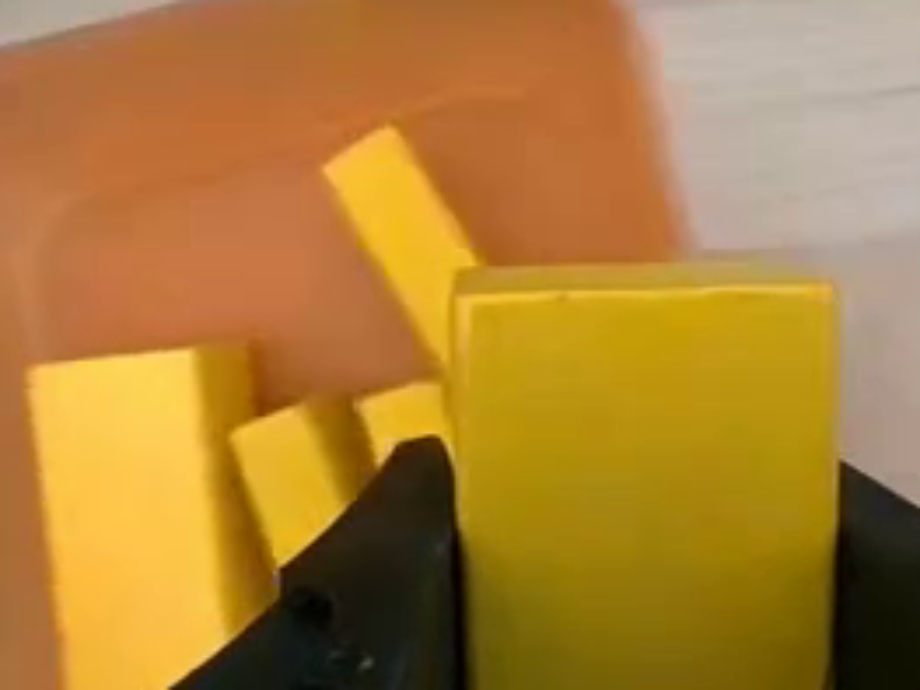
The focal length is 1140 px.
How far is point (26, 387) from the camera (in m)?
0.21
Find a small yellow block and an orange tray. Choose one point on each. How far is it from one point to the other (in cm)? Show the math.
Small yellow block: at (302, 464), depth ≈ 17.1 cm
Orange tray: at (40, 201), depth ≈ 21.5 cm
Offset across the image ≈ 7.4 cm
Depth offset = 21.5 - 17.1 = 4.4 cm
Straight-line distance = √(offset across the image² + depth offset²) = √(7.4² + 4.4²) = 8.6 cm
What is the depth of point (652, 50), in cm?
21.4
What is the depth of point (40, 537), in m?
0.21
